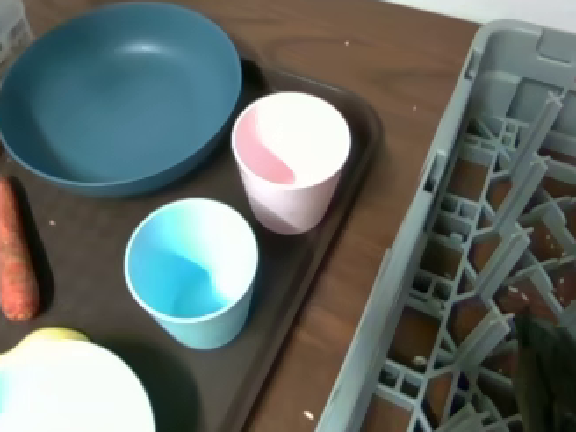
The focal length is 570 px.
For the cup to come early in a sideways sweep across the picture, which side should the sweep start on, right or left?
left
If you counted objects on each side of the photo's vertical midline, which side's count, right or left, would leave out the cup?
right
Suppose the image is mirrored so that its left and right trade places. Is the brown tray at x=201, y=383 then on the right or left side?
right
